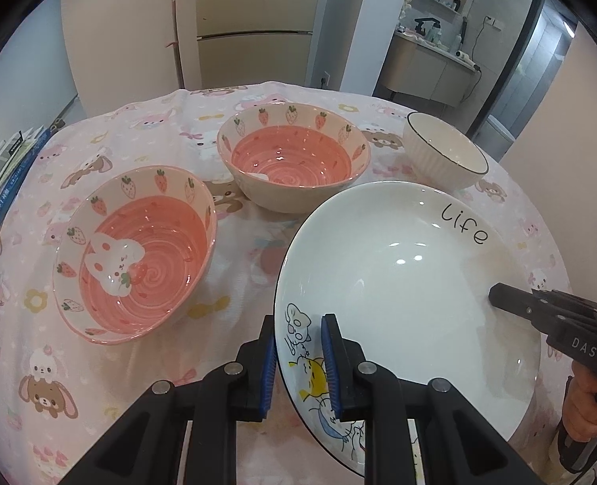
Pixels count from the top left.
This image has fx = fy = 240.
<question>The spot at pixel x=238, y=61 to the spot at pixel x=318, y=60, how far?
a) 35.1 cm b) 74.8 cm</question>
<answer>b</answer>
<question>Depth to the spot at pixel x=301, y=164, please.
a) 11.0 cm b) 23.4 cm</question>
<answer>b</answer>
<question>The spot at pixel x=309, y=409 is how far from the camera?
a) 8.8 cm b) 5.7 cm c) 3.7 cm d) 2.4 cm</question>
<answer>a</answer>
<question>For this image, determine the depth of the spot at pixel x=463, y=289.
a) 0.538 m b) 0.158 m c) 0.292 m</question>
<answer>b</answer>
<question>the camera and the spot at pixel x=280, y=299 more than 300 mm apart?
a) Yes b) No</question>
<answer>b</answer>
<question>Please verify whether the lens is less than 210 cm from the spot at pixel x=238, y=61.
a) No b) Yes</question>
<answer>b</answer>
